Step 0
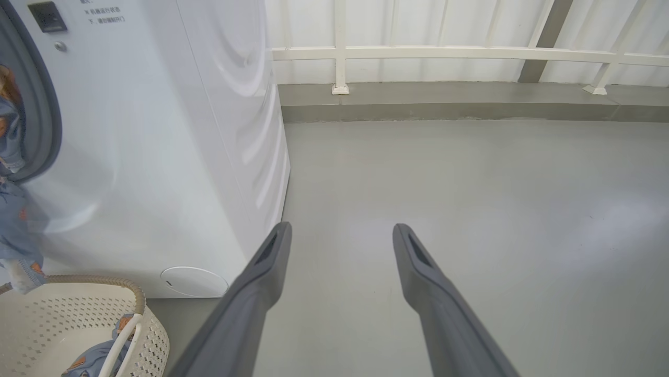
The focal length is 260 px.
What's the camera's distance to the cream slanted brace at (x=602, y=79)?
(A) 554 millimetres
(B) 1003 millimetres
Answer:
B
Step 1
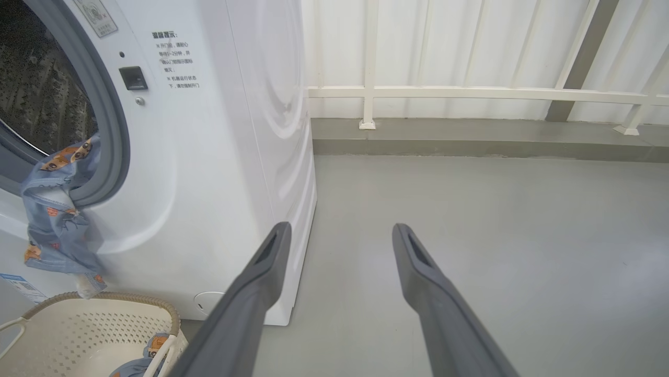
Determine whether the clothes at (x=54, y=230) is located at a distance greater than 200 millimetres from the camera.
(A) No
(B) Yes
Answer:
B
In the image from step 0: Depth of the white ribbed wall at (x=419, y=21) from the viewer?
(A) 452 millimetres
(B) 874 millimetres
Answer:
B
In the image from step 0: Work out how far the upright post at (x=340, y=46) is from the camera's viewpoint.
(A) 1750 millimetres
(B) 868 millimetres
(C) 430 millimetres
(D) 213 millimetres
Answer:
B
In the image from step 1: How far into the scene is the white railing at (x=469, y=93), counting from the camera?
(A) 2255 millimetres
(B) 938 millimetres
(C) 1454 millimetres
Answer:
B
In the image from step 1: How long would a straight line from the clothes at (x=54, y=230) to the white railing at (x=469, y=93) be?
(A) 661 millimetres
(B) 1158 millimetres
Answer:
B
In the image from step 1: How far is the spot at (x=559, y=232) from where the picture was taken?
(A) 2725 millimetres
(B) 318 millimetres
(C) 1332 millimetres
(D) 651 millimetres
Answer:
D
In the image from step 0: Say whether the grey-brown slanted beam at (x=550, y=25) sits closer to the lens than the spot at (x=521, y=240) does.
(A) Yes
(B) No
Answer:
B
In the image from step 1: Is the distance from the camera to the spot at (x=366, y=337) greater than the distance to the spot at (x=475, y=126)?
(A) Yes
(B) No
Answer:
B
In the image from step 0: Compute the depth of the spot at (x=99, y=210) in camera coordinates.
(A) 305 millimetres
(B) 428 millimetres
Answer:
A
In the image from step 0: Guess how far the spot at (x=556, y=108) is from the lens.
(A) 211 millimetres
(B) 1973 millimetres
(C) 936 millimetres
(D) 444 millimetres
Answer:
C
